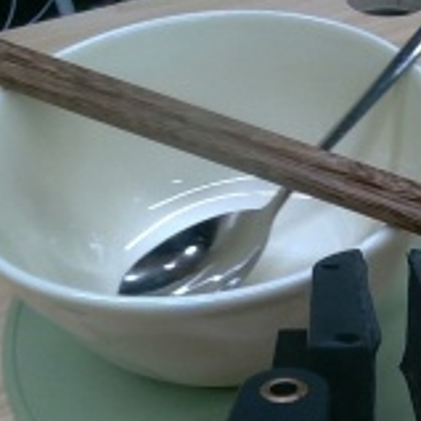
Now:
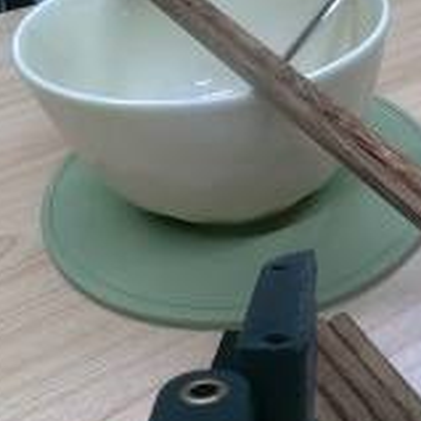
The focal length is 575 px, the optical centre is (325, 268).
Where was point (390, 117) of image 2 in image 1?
out of view
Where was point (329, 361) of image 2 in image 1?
out of view
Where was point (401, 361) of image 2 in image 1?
out of view
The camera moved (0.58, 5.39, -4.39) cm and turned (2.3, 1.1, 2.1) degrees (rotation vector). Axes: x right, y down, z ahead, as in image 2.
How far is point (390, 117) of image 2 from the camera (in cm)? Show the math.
Same point in image 1: out of view, so can't triangulate
Depth by eye: about 25.9 cm
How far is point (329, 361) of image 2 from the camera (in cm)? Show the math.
Same point in image 1: out of view, so can't triangulate
Depth by eye: about 16.7 cm
